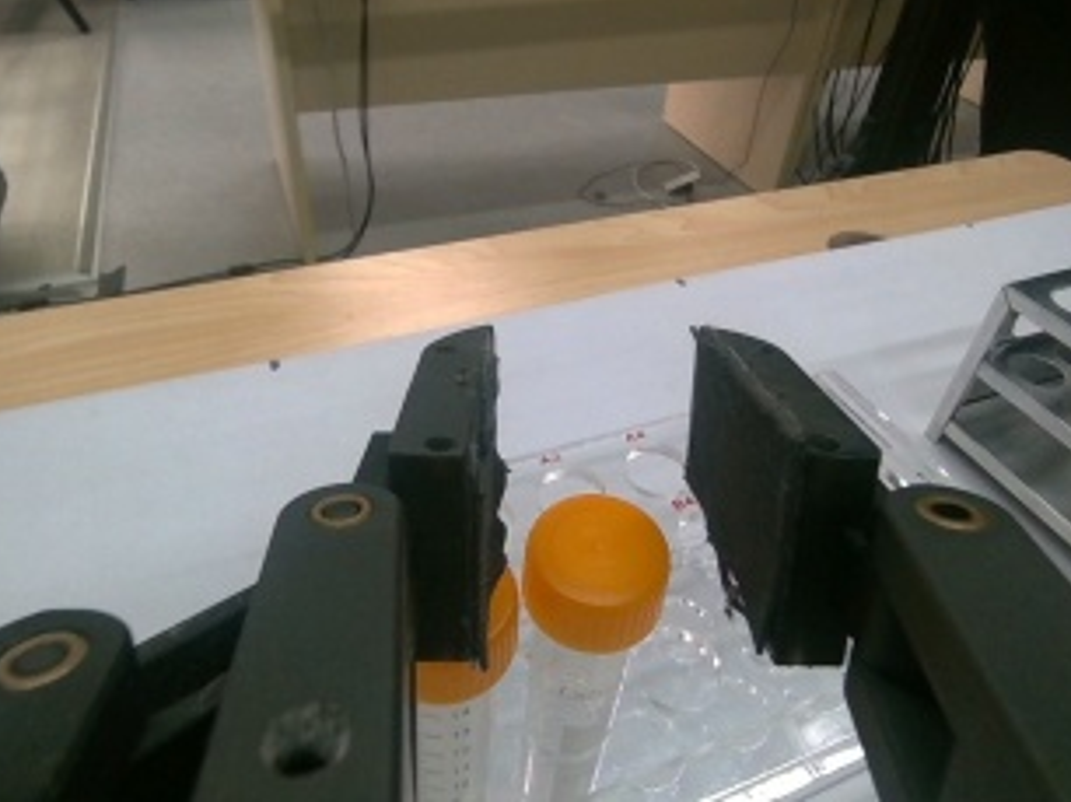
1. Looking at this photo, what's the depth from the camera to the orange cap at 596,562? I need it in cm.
10.6 centimeters
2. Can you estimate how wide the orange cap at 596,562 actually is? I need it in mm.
19 millimeters
